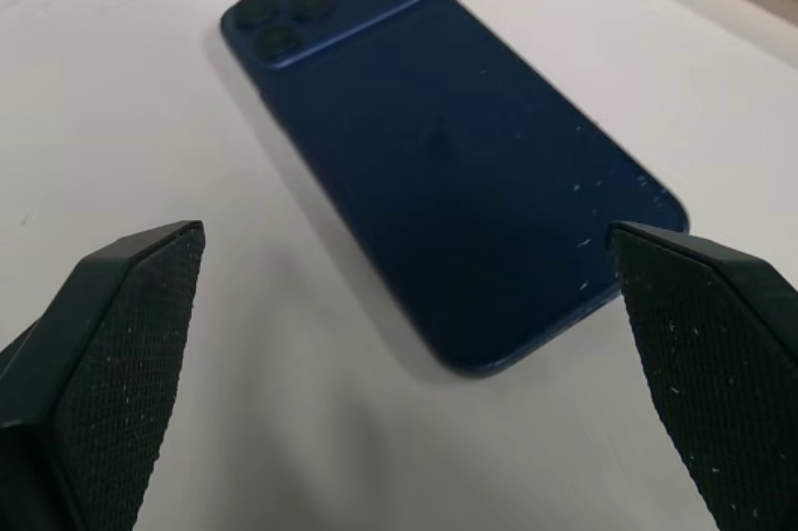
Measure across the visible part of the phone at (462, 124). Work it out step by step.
Physical span ≈ 7.3 cm
Edges: (336, 210), (538, 74)
Span in pixels = √((538 − 336)² + (210 − 74)²) = 244 px
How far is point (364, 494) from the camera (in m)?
0.124
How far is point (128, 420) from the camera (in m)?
0.071
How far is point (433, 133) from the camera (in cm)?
17.1
